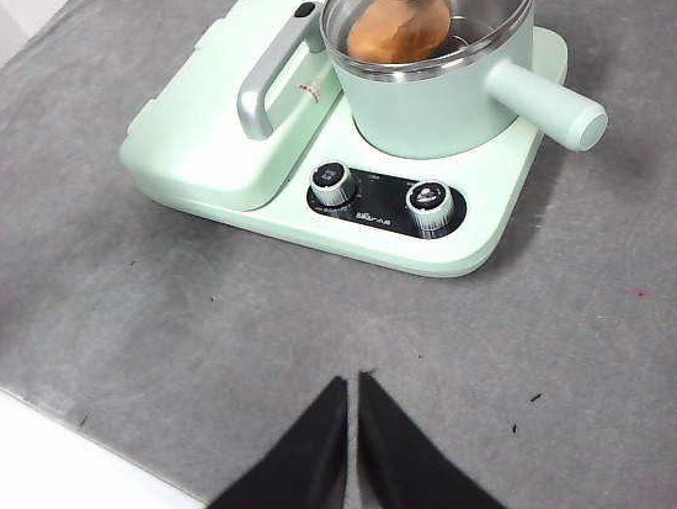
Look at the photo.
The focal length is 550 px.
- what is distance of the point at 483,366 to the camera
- 395 millimetres from the camera.
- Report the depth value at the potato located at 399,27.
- The potato located at 399,27 sits about 414 millimetres away.
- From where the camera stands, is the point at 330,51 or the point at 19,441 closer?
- The point at 330,51 sits closer.
